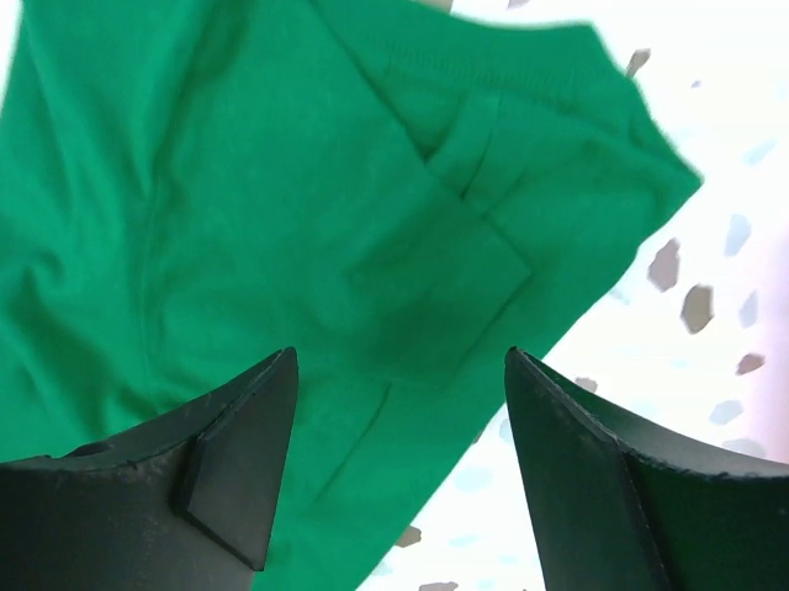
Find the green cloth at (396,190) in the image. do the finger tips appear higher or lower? lower
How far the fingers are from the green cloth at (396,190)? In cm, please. 7.5 cm
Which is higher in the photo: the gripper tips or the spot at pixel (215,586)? the gripper tips
